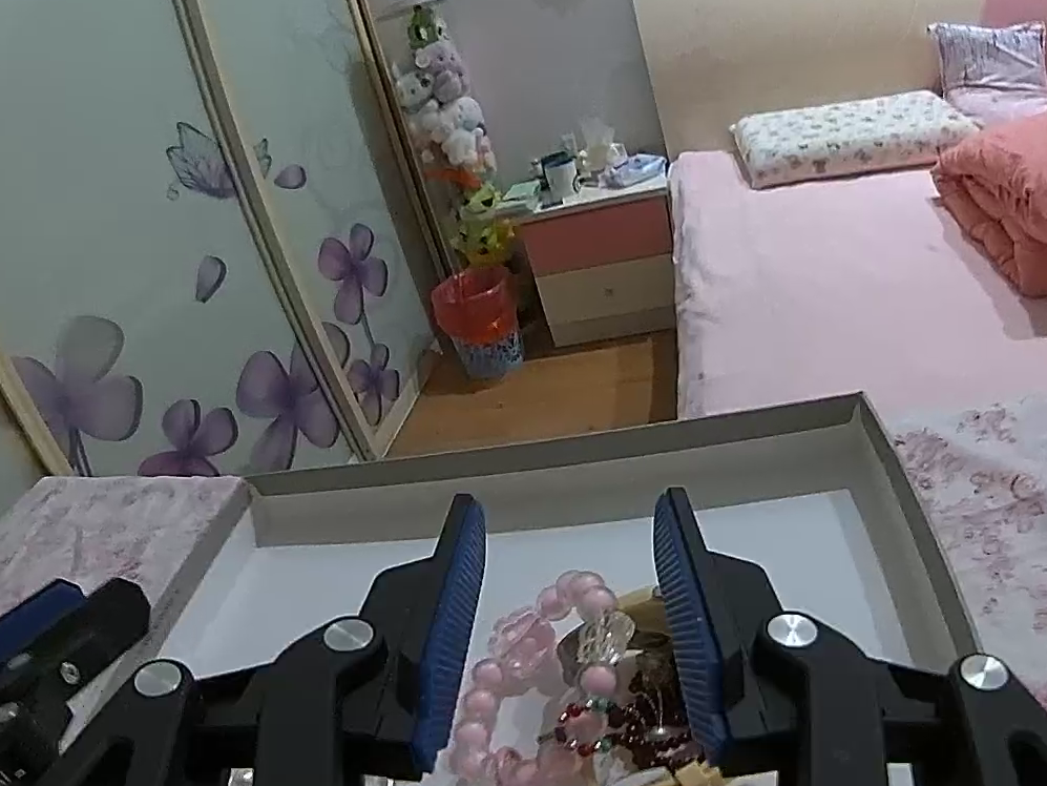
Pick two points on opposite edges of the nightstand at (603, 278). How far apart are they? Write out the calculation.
Physical size ~ 45.9 cm
Opposite edges: (588, 187), (614, 337)
Size in pixels = sqrt((614 - 588)**2 + (337 - 187)**2) = 152 px
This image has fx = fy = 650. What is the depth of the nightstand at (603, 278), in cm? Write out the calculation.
Depth = focal length * physical size / size in pixels = 650 * 45.9 / 152 = 196.3 cm
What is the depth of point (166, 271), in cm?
110.4
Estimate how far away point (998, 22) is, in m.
1.528
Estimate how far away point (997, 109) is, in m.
1.453
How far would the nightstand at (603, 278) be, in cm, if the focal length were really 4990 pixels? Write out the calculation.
Depth = focal length * physical size / size in pixels = 4990 * 45.9 / 152 = 1506.8 cm
